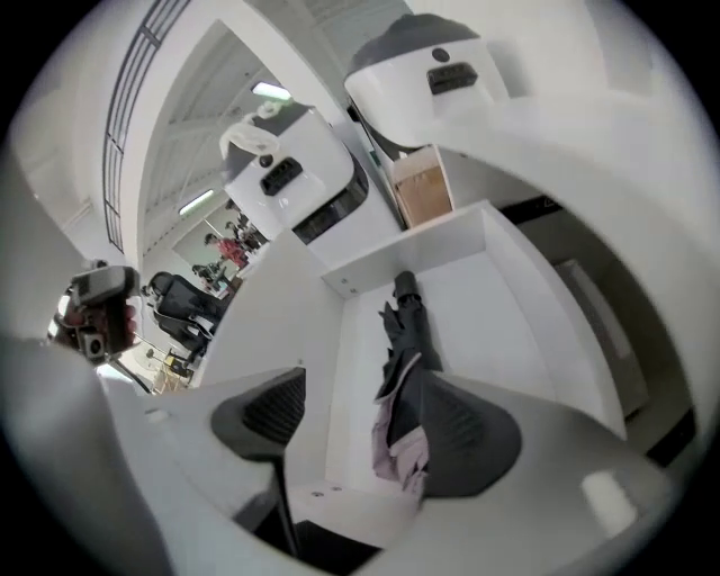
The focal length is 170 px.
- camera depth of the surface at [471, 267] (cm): 24.8
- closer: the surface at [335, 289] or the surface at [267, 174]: surface at [335, 289]
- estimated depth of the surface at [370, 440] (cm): 17.7
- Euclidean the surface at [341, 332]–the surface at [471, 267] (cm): 25.6
